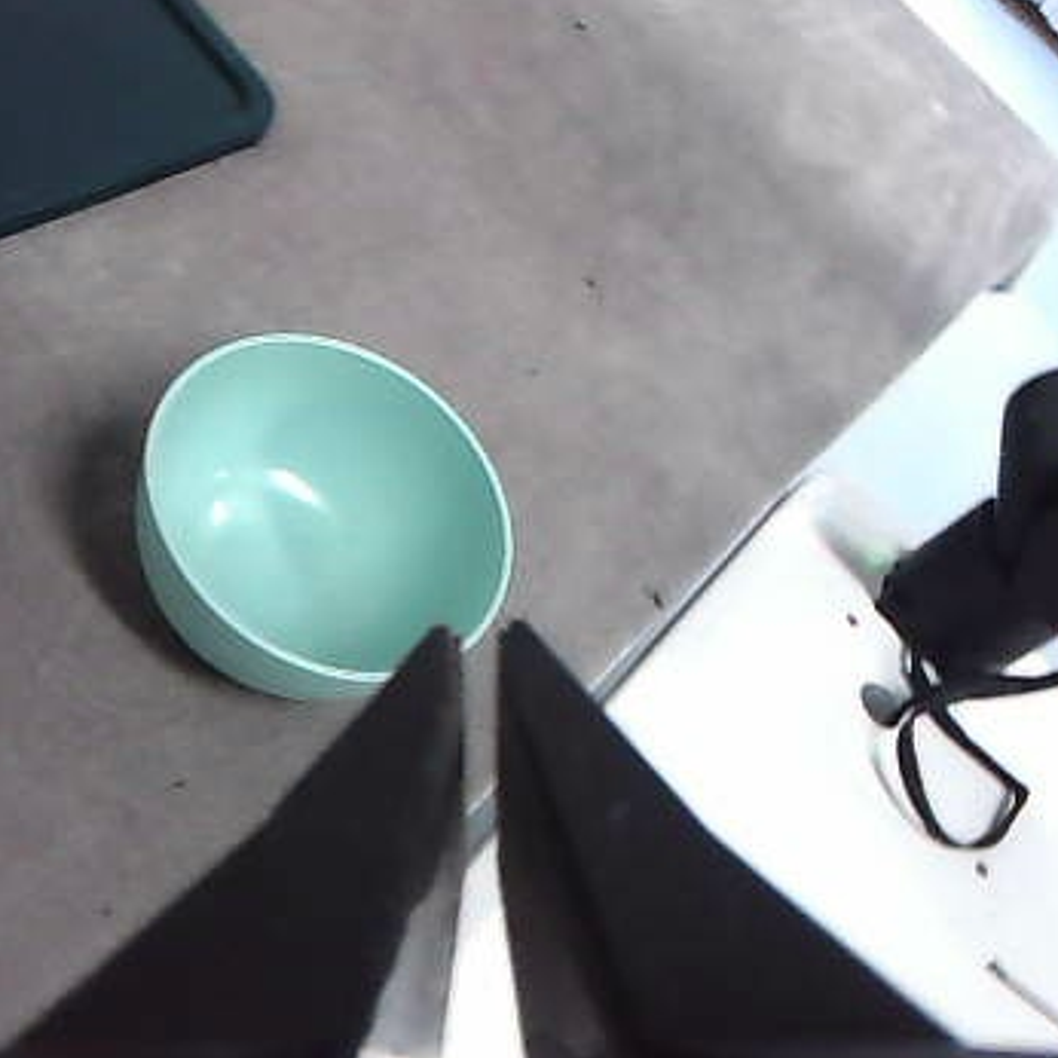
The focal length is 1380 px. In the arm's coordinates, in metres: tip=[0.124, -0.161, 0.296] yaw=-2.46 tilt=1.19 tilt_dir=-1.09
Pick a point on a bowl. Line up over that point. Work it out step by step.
Bowl: pixel (325, 521)
Spot straight below the gripper: below the image
Error right in the image ≈ 0.072 m
Error up in the image ≈ 0.220 m
Image right, in the arm's axes = (cos(yaw), sin(yaw)) = (cos(-2.46), sin(-2.46)) = (-0.777, -0.630)
Image up, in the arm's axes = (-sin(yaw), cos(yaw)) = (0.630, -0.777)
Move = error right * image right + error up * image up = 0.072 * (-0.777, -0.630) + 0.220 * (0.630, -0.777) = (0.083, -0.216) m
Target = tip + move = (0.124, -0.161) + (0.083, -0.216) = (0.207, -0.377) m
Length of the move = sqrt(0.083^2 + (-0.216)^2) = 0.231 m
Lined up to begin with (within 0.02 m)? 0.231 >= 0.02, so no
